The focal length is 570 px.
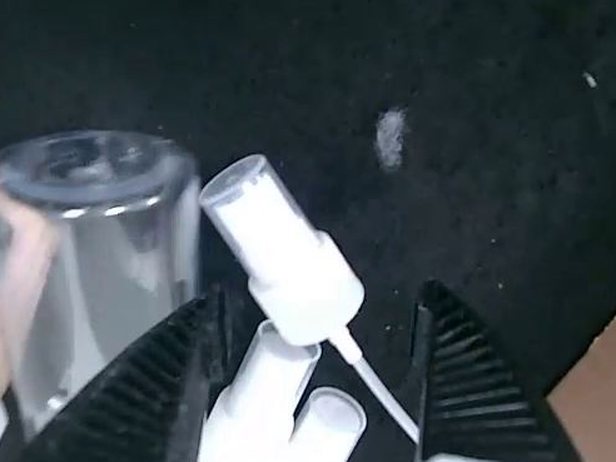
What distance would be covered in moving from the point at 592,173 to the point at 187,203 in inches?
3.99

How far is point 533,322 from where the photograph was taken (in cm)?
16.6

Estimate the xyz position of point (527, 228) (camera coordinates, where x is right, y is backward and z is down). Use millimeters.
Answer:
(57, -152, -1)

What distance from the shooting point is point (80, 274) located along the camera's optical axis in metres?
0.13

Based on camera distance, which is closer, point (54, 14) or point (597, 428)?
point (54, 14)

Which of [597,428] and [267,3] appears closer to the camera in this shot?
[267,3]

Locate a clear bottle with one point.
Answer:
(88, 252)

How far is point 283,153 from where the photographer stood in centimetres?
13.4

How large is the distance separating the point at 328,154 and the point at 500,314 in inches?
2.77

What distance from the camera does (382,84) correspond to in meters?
0.13

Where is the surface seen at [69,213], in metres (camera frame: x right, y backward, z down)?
(-0.053, -0.123, -0.004)

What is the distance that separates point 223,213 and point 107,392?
0.04m

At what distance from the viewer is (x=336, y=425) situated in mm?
160

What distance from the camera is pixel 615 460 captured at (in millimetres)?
147

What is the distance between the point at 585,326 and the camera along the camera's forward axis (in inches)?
6.62

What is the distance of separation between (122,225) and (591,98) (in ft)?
0.37

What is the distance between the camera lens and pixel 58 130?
124 millimetres
